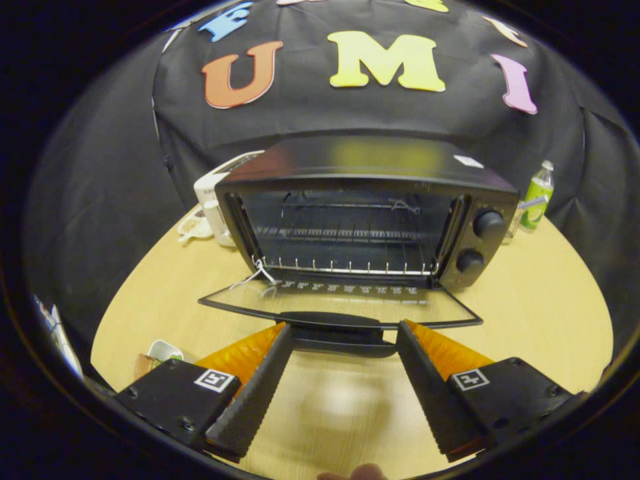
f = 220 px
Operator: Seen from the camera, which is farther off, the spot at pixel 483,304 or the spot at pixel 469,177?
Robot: the spot at pixel 483,304
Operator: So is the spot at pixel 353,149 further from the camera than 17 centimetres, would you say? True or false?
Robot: true
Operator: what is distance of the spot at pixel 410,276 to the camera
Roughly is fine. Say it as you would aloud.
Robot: thirty centimetres
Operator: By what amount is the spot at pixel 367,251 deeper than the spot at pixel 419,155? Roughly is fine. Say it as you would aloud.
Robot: eleven centimetres
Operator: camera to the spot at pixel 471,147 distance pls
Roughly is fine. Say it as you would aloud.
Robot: fifty centimetres
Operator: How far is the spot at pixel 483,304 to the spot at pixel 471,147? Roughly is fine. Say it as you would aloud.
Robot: fifty-nine centimetres
